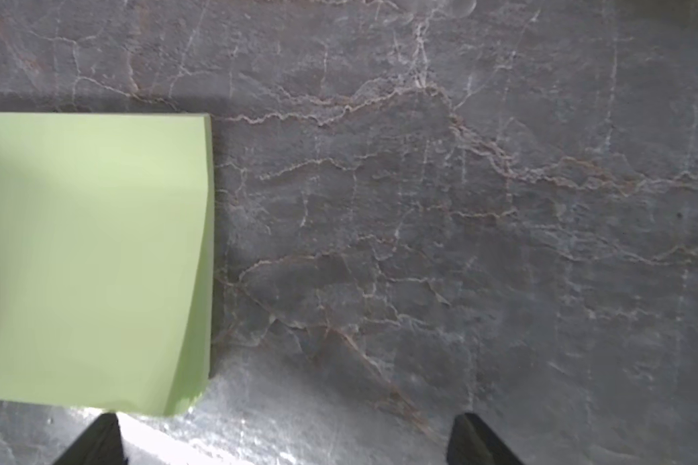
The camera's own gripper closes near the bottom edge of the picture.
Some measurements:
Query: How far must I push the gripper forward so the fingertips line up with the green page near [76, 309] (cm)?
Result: About 4.5 centimeters, forward only.
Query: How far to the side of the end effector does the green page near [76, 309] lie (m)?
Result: I'd say 0.064 meters left.
